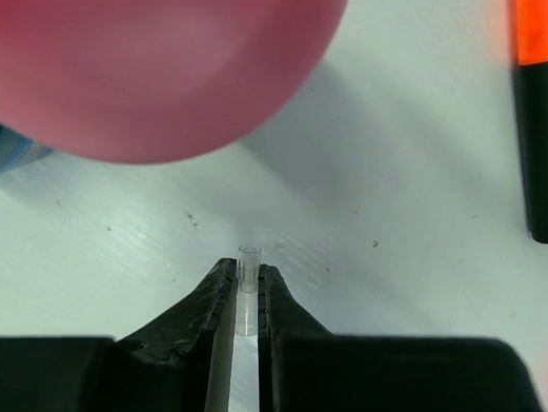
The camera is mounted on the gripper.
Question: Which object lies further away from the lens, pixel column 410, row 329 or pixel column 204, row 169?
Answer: Pixel column 410, row 329

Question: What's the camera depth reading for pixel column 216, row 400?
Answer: Approx. 10.1 cm

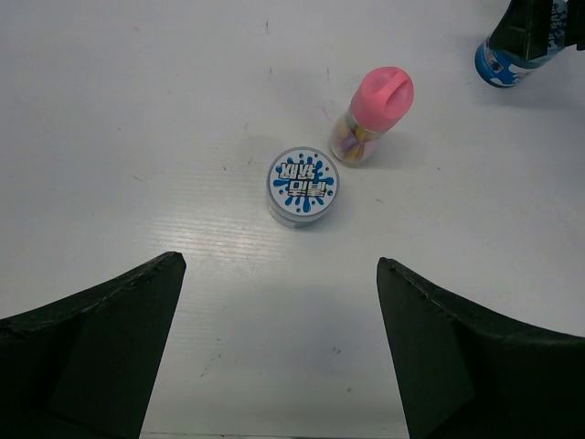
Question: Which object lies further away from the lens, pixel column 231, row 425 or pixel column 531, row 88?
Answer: Pixel column 531, row 88

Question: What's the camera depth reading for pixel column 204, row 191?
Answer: Approx. 36.9 cm

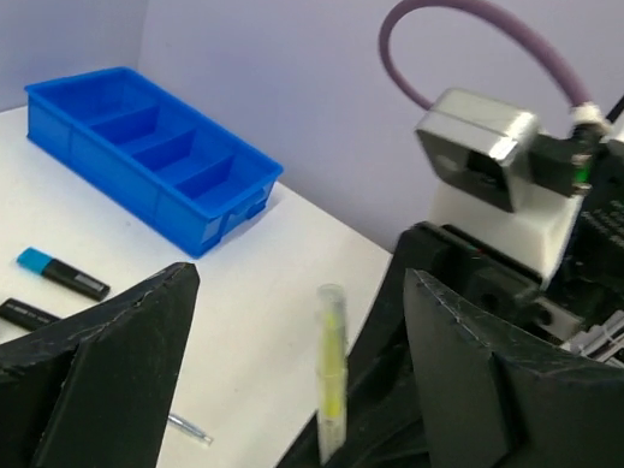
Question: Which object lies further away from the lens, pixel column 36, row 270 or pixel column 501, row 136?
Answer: Pixel column 36, row 270

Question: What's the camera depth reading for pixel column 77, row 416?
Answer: Approx. 7.8 cm

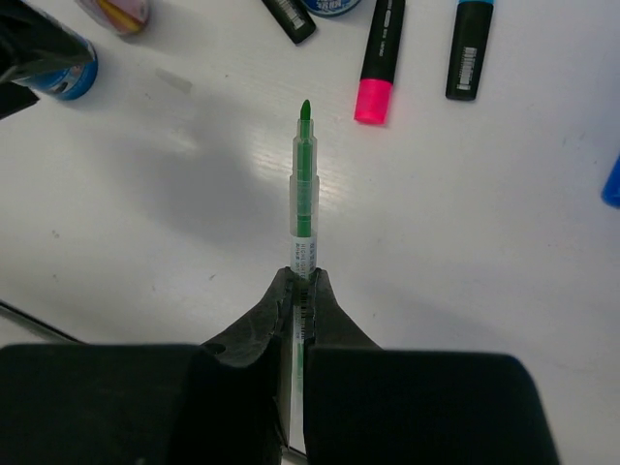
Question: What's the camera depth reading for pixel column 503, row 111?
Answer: Approx. 30.5 cm

